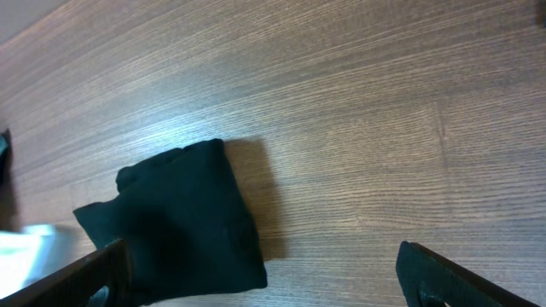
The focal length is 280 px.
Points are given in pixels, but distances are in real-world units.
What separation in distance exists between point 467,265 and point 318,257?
0.120 meters

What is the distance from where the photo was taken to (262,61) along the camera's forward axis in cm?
29.1

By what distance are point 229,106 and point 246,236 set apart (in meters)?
0.139

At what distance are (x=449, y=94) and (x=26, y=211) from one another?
1.995 feet

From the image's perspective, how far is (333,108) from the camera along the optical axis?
262 millimetres

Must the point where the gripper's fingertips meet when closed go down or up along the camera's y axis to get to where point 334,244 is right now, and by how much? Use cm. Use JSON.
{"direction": "down", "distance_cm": 5.1}

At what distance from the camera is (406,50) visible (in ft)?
0.784

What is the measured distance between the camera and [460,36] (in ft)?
0.735

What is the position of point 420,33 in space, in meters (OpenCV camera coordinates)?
(0.128, -0.102, 0.235)

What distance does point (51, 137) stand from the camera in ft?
1.401

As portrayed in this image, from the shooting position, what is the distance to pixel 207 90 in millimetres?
317

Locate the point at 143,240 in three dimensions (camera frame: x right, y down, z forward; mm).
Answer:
(-129, 89, 281)

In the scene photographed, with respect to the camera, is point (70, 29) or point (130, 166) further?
point (70, 29)

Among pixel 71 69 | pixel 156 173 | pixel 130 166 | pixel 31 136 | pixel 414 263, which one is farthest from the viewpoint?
pixel 31 136

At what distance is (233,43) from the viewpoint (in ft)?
1.001

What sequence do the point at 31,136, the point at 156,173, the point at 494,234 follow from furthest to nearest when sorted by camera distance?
the point at 31,136 → the point at 156,173 → the point at 494,234

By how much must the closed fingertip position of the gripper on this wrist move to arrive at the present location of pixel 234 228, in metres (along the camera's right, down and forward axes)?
(-0.034, 0.038, 0.170)

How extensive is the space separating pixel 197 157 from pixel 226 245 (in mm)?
90

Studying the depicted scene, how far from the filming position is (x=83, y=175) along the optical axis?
0.396 metres

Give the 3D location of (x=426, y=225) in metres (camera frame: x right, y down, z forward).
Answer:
(0.131, 0.061, 0.230)

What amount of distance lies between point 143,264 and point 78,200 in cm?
19.9

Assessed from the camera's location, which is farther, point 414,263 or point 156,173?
point 156,173

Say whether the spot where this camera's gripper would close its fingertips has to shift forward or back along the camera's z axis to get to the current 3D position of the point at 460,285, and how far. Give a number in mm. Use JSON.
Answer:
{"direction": "back", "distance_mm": 28}

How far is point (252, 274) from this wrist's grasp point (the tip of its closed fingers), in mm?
186

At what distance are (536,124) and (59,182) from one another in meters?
0.565

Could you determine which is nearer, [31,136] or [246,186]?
[246,186]

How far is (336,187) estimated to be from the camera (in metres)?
0.259
